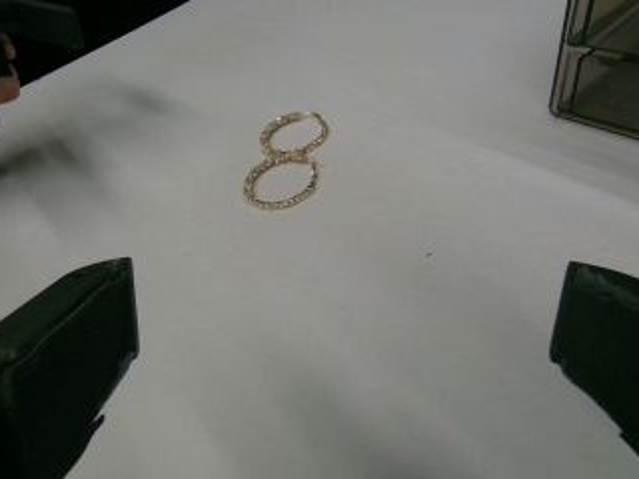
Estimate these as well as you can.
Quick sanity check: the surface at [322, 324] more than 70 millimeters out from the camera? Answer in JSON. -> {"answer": true}
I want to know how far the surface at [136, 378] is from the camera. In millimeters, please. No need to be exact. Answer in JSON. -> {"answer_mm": 179}
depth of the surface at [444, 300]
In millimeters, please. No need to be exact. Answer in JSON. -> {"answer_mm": 170}
